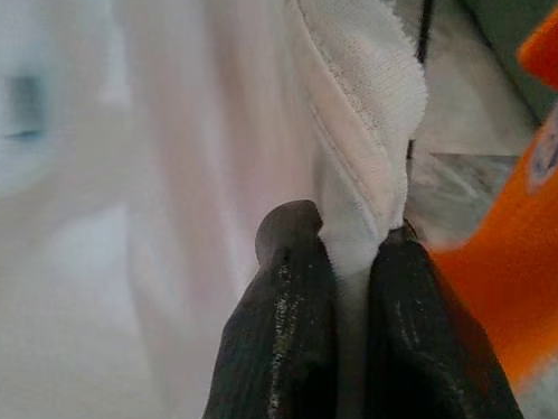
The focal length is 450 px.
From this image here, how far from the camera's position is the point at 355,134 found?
6.8 centimetres

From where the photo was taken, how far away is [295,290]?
64 millimetres

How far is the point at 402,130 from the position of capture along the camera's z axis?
7.1cm

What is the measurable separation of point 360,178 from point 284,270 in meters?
0.018

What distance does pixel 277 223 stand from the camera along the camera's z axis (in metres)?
0.075

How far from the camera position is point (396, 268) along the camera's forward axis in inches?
2.65

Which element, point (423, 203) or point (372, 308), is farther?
point (423, 203)

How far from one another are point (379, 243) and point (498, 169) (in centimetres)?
101.5

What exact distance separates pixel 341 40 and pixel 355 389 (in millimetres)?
53

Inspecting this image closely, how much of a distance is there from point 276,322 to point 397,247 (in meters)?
0.023

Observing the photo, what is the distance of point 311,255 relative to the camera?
69mm

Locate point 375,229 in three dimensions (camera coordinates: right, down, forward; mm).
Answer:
(15, 3, 70)

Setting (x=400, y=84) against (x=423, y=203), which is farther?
(x=423, y=203)

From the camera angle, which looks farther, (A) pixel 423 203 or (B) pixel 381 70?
(A) pixel 423 203

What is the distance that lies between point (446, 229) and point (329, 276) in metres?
0.893

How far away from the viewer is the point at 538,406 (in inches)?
29.80

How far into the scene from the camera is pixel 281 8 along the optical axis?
0.069 m

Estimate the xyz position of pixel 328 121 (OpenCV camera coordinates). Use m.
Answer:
(0.007, -0.013, 0.068)

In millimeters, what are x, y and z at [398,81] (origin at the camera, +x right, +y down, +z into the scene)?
(19, -20, 70)

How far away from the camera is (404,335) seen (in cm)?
6.0
